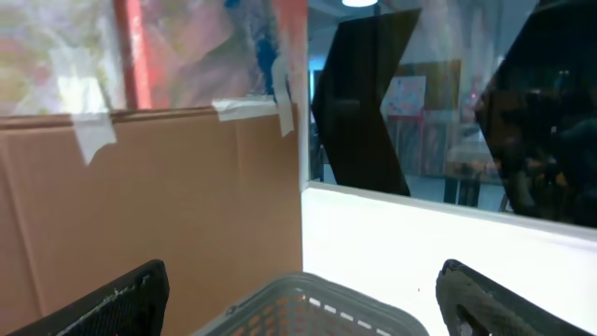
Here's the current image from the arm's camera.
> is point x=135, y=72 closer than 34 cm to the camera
Nope
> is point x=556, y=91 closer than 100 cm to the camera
Yep
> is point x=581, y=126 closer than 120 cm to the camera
Yep
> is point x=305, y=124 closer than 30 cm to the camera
Nope
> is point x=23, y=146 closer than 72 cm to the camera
Yep
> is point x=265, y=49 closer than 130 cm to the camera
Yep
